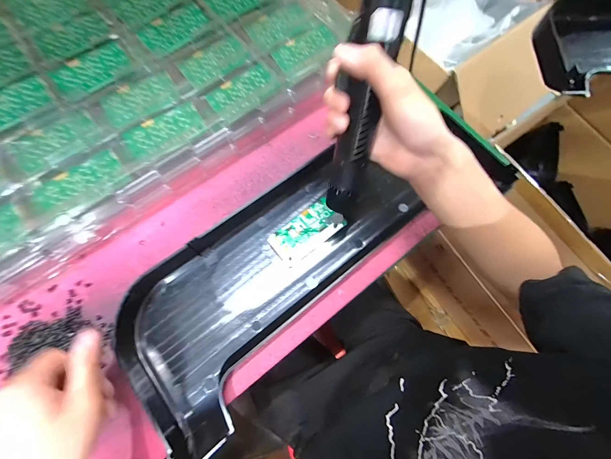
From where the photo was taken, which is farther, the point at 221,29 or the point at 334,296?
the point at 221,29

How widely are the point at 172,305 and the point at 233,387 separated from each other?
0.394 ft

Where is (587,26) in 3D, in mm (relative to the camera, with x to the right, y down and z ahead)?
(492, -354, 501)

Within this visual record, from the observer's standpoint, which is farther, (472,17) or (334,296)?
(472,17)

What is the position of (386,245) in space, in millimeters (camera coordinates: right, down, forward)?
(108, 21, 381)

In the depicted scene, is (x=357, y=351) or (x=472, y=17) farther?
(x=472, y=17)

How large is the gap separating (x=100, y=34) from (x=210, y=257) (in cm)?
35.5

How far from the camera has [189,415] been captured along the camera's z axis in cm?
31.0

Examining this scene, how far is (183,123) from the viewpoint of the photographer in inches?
14.78

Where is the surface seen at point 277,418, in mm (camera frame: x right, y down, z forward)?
(-50, 333, 508)

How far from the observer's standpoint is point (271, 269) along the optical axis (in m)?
0.366

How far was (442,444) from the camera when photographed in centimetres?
26.8

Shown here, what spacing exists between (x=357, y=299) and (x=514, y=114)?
0.780m

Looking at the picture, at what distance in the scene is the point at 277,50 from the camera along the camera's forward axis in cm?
41.8

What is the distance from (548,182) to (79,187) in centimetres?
115.1

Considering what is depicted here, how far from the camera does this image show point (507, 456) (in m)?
0.217

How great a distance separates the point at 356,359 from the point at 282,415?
6.41 inches

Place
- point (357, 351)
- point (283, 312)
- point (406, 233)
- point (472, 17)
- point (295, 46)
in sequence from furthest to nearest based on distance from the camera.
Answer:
1. point (472, 17)
2. point (357, 351)
3. point (295, 46)
4. point (406, 233)
5. point (283, 312)

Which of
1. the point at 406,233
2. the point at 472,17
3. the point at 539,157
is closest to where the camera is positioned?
the point at 406,233

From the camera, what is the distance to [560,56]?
1.445 feet

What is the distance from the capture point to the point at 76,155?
1.153 ft

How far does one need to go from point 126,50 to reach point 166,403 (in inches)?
17.68

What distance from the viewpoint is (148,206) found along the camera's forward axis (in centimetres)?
37.3
